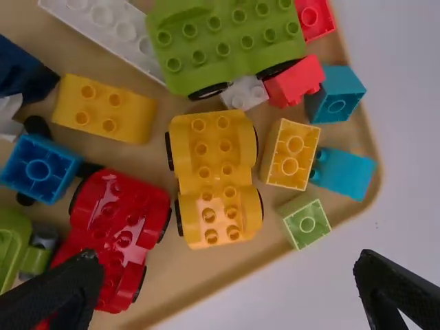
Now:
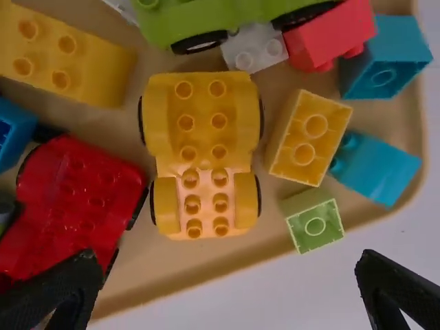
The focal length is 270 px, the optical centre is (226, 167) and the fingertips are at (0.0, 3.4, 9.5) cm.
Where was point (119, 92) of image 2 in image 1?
[147, 132]
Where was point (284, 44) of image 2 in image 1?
[265, 89]
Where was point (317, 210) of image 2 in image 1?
[306, 210]
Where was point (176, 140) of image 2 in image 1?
[194, 163]
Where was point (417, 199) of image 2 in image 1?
[381, 194]
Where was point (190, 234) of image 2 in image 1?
[209, 241]
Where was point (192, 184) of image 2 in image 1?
[208, 198]
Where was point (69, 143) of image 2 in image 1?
[109, 174]
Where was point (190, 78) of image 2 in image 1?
[202, 116]
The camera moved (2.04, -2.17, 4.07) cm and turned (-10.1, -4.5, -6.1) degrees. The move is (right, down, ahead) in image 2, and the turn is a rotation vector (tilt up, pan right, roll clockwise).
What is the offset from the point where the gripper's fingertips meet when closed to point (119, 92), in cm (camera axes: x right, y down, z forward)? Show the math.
Match in image 1: (147, 132)
Lens distortion: small
Without the rotation = (147, 132) rotated by (10.1, 4.5, 6.1) degrees = (174, 76)
Parallax in x = 174 − 119 = 55 px
Pixels from centre = 174 − 226 = -52 px
Depth = (focal length × move right − pixels from centre × move ahead) / parallax = (270 × 2.04 − (-52) × 4.07) / 55 = (550.8 − (-211.64)) / 55 = 762.44 / 55 = 13.9 cm
Right of the camera = (x − centre x) × depth / focal length = (119 − 226) × 13.9 / 270 = -5.5 cm
Down from the camera = (y − centre y) × depth / focal length = (92 − 167) × 13.9 / 270 = -3.9 cm
Offset = (right, down, depth) − fingertips = (-5.5, -3.9, 13.9) − (0.0, 3.4, 9.5) = (-5.5, -7.3, 4.4) cm
Between the fingers? no
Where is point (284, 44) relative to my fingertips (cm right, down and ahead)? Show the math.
Match in image 1: (265, 89)
Lens distortion: small
Without the rotation = (265, 89) rotated by (10.1, 4.5, 6.1) degrees = (302, 39)
Parallax in x = 302 − 284 = 18 px
Pixels from centre = 302 − 226 = 76 px
Depth = (focal length × move right − pixels from centre × move ahead) / parallax = (270 × 2.04 − 76 × 4.07) / 18 = (550.8 − 309.32) / 18 = 241.48 / 18 = 13.4 cm
Right of the camera ≈ 3.0 cm
Down from the camera ≈ -6.2 cm
Offset = (right, down, depth) − fingertips = (3.0, -6.2, 13.4) − (0.0, 3.4, 9.5) = (3.0, -9.6, 3.9) cm
Between the fingers? no
